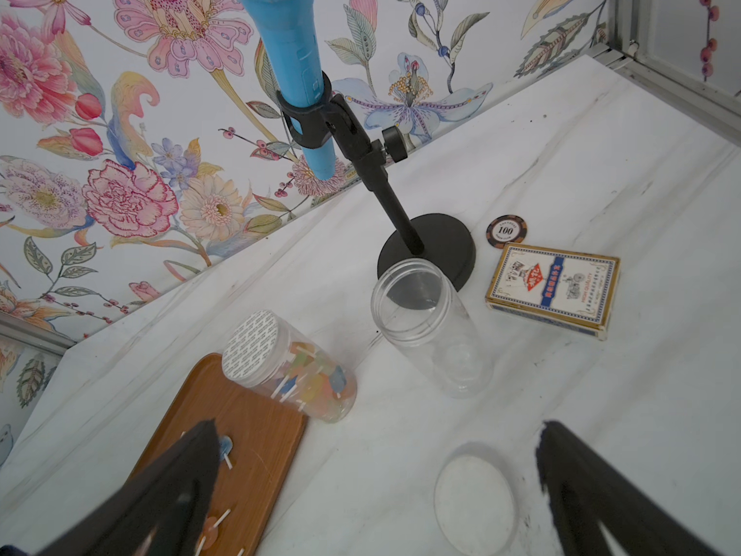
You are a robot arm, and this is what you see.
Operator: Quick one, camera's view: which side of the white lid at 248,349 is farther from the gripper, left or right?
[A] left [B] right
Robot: [A]
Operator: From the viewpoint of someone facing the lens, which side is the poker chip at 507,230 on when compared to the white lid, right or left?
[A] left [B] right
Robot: [A]
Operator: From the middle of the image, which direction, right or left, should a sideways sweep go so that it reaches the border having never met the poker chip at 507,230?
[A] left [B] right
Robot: [A]
